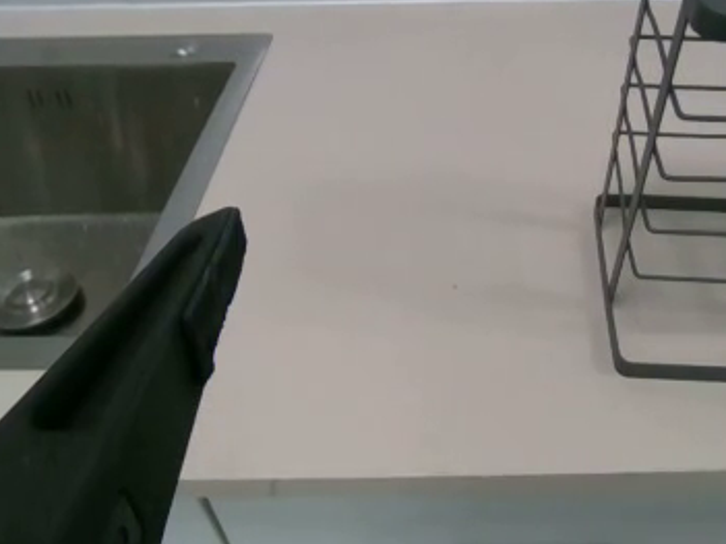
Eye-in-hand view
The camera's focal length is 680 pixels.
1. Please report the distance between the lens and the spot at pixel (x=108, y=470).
3.2 in
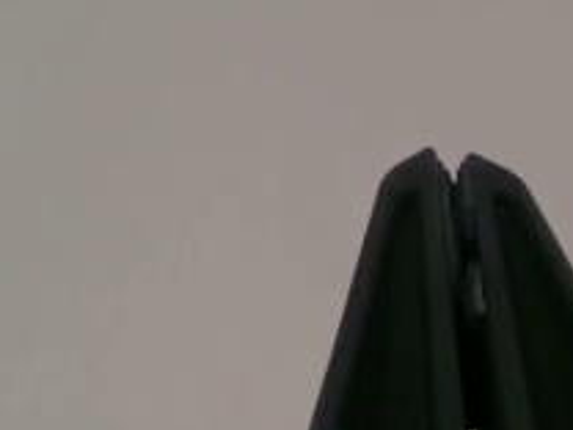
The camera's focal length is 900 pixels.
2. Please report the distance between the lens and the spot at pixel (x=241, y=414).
14.9 in
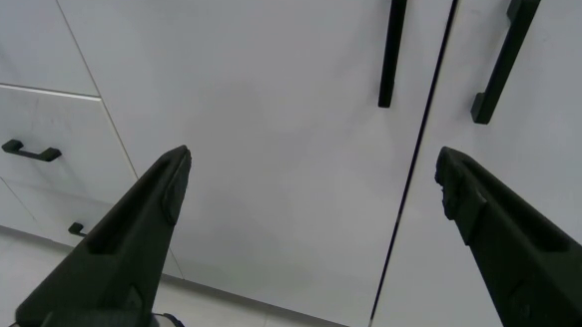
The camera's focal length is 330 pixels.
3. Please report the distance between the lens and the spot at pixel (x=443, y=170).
4.8 in
